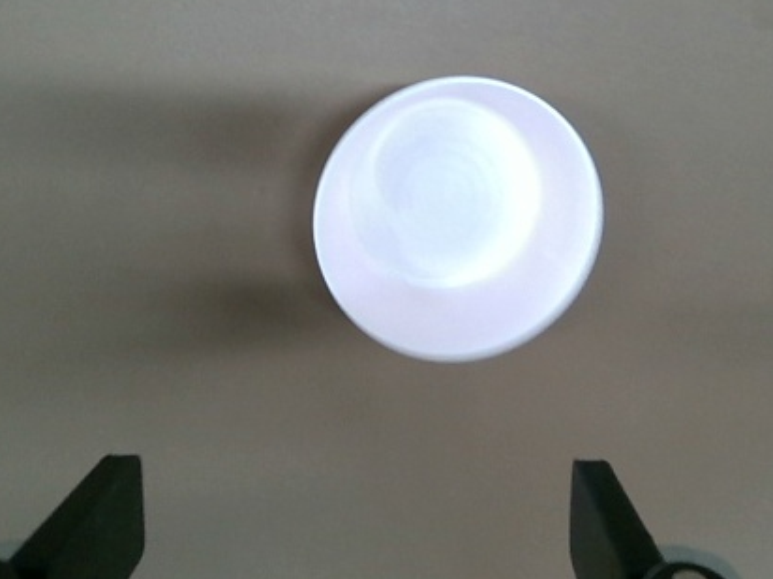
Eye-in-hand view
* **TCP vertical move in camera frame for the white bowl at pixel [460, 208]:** up
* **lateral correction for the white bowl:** right
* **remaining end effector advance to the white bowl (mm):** 176
